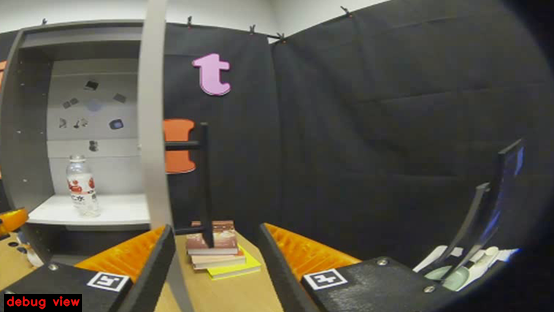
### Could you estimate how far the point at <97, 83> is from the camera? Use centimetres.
About 57.7 cm.

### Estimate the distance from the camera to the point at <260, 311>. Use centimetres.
About 42.7 cm.

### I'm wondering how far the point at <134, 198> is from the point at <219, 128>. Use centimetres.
About 56.0 cm.

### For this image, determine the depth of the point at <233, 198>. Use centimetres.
About 111.1 cm.

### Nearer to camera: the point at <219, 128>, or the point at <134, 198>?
The point at <134, 198>.

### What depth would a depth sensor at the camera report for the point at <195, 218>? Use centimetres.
About 100.9 cm.

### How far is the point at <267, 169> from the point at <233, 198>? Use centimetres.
About 24.2 cm.

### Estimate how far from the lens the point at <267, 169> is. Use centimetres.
About 120.8 cm.

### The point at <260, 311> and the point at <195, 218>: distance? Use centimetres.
About 68.7 cm.

